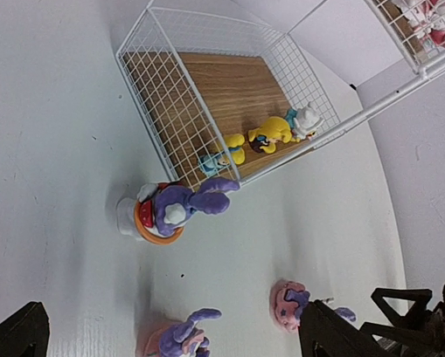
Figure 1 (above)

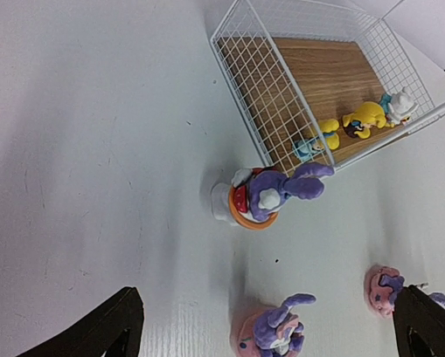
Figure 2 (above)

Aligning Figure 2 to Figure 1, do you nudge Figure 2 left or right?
Left.
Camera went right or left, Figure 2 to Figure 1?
Right.
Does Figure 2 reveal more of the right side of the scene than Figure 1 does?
No.
